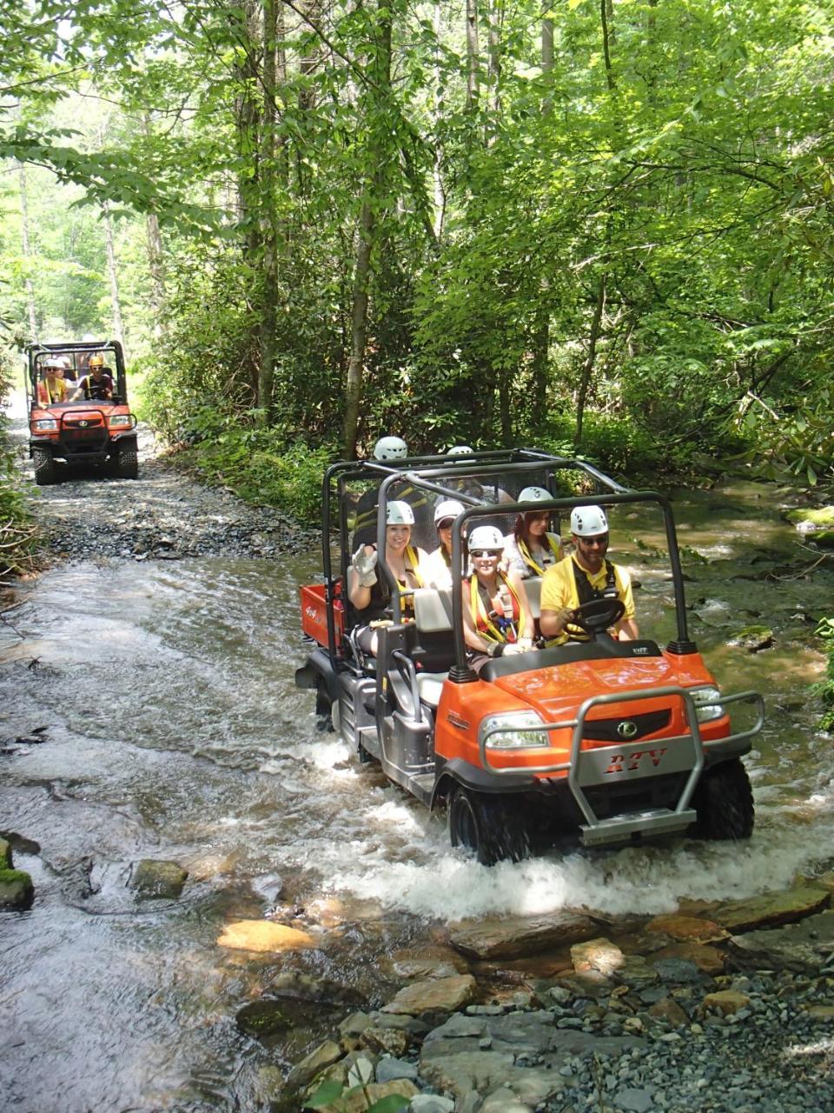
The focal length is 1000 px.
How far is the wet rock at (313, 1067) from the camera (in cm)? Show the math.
Edges: (287, 1085), (339, 1044)
True span ≈ 24.6 cm
Span in pixels = √((339 - 287)² + (1085 - 1044)²) = 66 px
Depth = focal length · true span / span in pixels = 1000 · 24.6 / 66 = 372.7 cm
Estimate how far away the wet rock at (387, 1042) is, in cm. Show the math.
Edges: (361, 1033), (409, 1045)
True span ≈ 18.7 cm
Span in pixels = √((409 - 361)² + (1045 - 1033)²) = 49 px
Depth = focal length · true span / span in pixels = 1000 · 18.7 / 49 = 381.6 cm
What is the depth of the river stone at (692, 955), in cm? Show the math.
Edges: (652, 954), (727, 965)
True span ≈ 32.6 cm
Span in pixels = √((727 - 652)² + (965 - 954)²) = 76 px
Depth = focal length · true span / span in pixels = 1000 · 32.6 / 76 = 428.9 cm
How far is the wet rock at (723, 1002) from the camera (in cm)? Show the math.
Edges: (702, 1005), (749, 1001)
True span ≈ 18.5 cm
Span in pixels = √((749 - 702)² + (1005 - 1001)²) = 47 px
Depth = focal length · true span / span in pixels = 1000 · 18.5 / 47 = 393.6 cm
